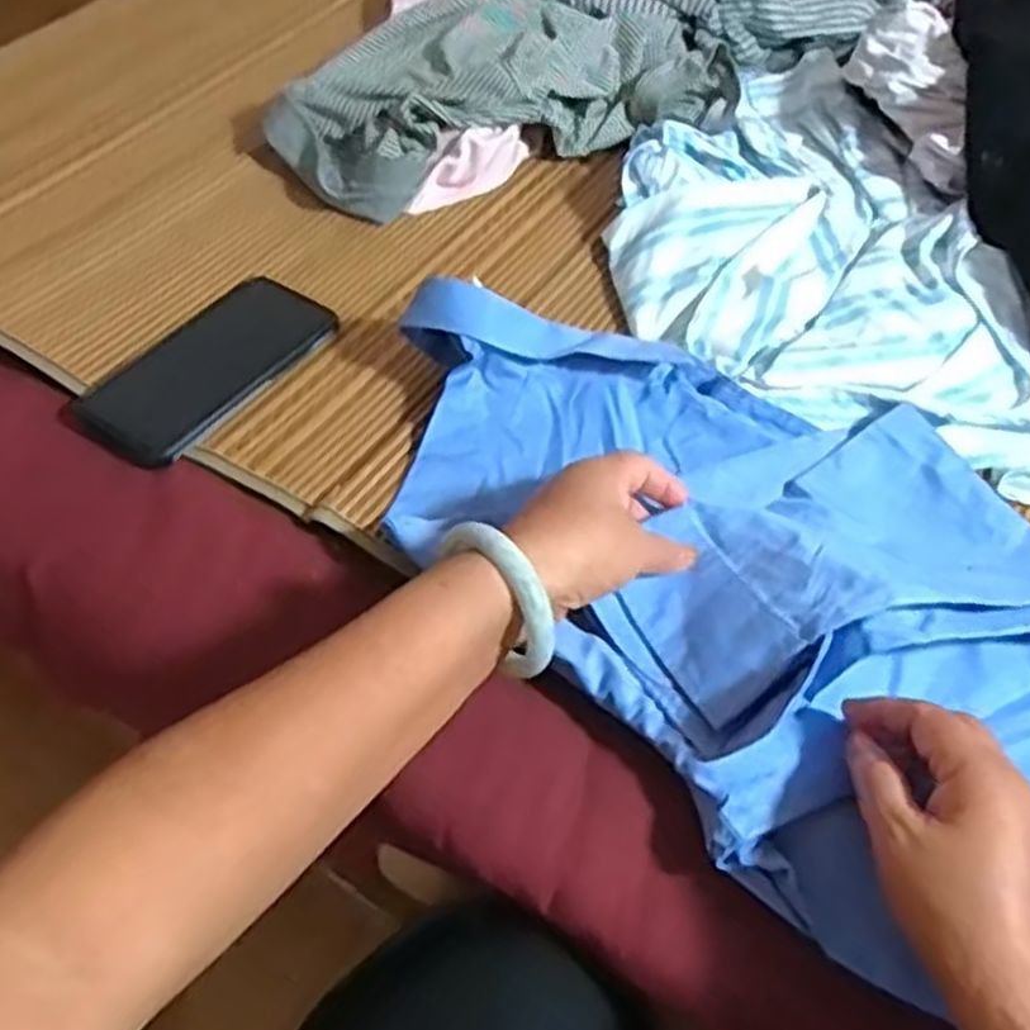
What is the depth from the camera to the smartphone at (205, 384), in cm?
62.5
